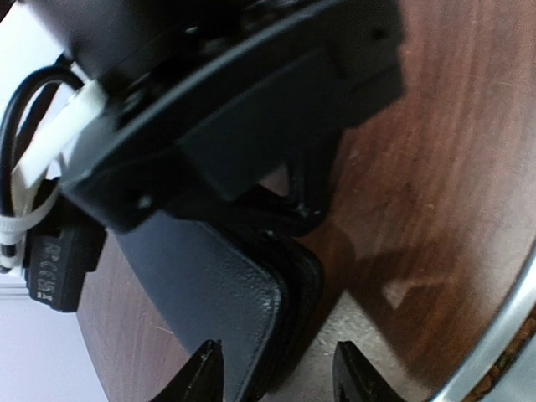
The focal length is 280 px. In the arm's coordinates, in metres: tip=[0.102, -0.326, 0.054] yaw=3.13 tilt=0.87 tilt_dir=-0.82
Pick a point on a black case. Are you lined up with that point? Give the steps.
Black case: pixel (239, 286)
Going straight down, the gripper lands at: (336, 329)
Gap right in the image ≈ -0.029 m
Gap up in the image ≈ 0.023 m
Image right, in the arm's axes = (cos(yaw), sin(yaw)) = (cos(3.13), sin(3.13)) = (-1.000, 0.012)
Image up, in the arm's axes = (-sin(yaw), cos(yaw)) = (-0.012, -1.000)
Move = gap right × image right + gap up × image up = -0.029 × (-1.000, 0.012) + 0.023 × (-0.012, -1.000) = (0.029, -0.023) m
Target = tip + move = (0.102, -0.326) + (0.029, -0.023) = (0.131, -0.349) m
Distance to move = √(0.029² + (-0.023)²) = 0.037 m
Lined up (within 0.02 m)? 0.037 ≥ 0.02, so no
